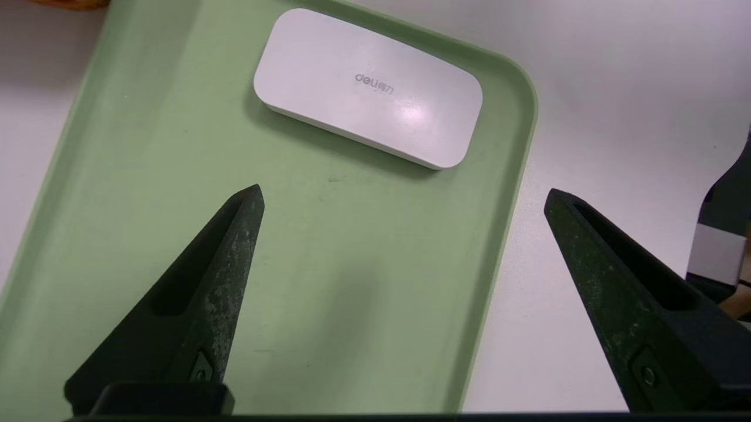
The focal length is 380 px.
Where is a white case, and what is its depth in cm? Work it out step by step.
Position in the image: (369, 88)
Opposite edges: (264, 49), (474, 126)
Apparent span = √((474 − 264)² + (126 − 49)²) = 224 px
Real span ≈ 13.1 cm
Depth = focal length × real span ÷ apparent span = 380 × 13.1 ÷ 224 = 22.2 cm
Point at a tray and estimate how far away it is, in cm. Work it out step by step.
Position in the image: (147, 176)
Opposite edges: (33, 210), (512, 210)
Apparent span = 512 − 33 = 479 px
Real span ≈ 29.0 cm
Depth = focal length × real span ÷ apparent span = 380 × 29.0 ÷ 479 = 23.0 cm
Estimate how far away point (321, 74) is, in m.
0.21
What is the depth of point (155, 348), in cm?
6.7
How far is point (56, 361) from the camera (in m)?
0.22
